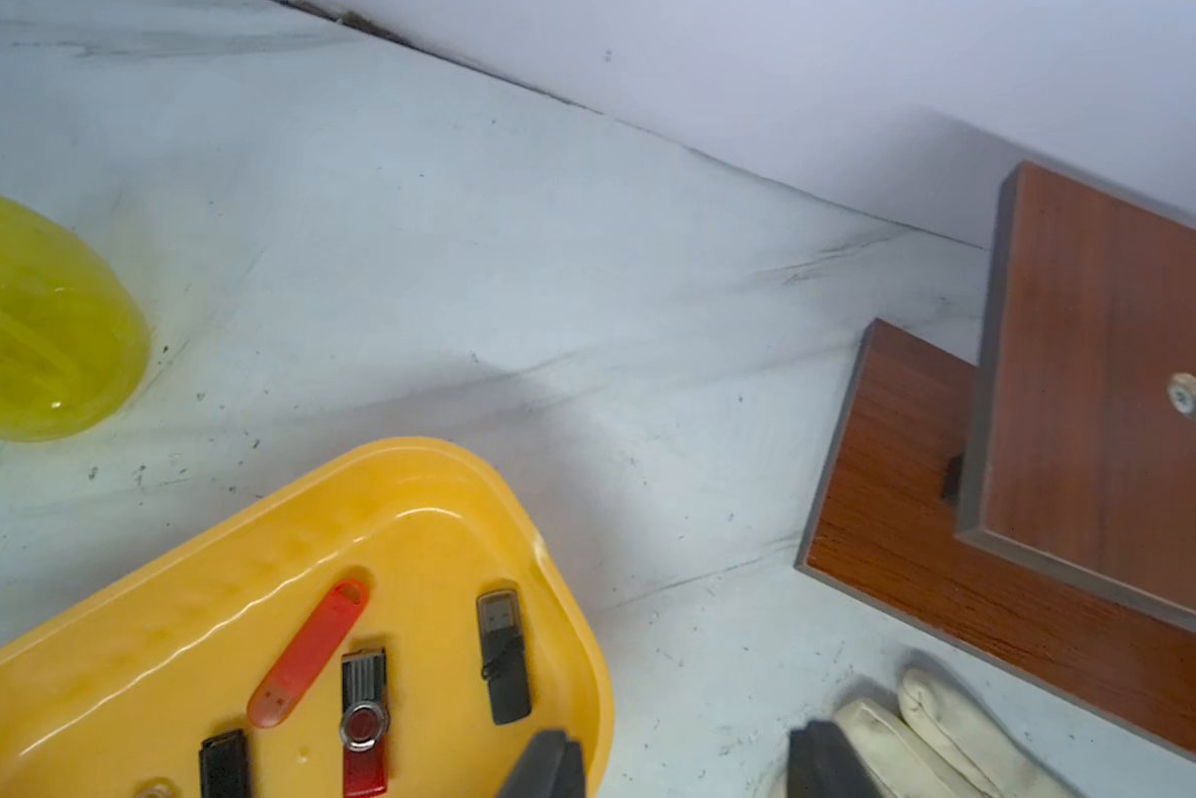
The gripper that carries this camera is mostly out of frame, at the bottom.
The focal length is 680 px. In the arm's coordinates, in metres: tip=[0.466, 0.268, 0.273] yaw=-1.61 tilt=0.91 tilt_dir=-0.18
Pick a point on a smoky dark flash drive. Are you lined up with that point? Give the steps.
Smoky dark flash drive: pixel (500, 625)
Where the gripper would land if lowered straight down: (597, 729)
Offset right in the picture ≈ -0.045 m
Offset up in the picture ≈ 0.040 m
Picture right, in the arm's axes = (cos(yaw), sin(yaw)) = (cos(-1.61), sin(-1.61)) = (-0.039, -0.999)
Picture up, in the arm's axes = (-sin(yaw), cos(yaw)) = (0.999, -0.039)
Move = offset right * picture right + offset up * picture up = -0.045 * (-0.039, -0.999) + 0.040 * (0.999, -0.039) = (0.042, 0.043) m
Goal = tip + move = (0.466, 0.268) + (0.042, 0.043) = (0.508, 0.311) m
Length of the move = sqrt(0.042^2 + 0.043^2) = 0.060 m
Lined up (within 0.02 m)? 0.060 >= 0.02, so no
